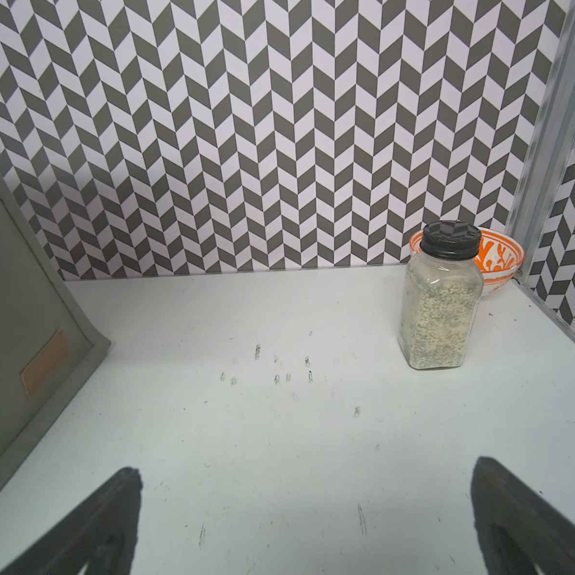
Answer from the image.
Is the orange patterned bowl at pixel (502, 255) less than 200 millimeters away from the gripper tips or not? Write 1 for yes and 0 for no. 0
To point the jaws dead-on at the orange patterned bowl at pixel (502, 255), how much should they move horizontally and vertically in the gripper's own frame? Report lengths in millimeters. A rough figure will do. 261 millimeters right / 45 millimeters down
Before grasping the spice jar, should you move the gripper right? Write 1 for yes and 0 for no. 1
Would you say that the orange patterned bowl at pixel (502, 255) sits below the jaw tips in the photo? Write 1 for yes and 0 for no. 0
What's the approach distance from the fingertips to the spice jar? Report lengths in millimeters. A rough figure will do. ~168 millimeters
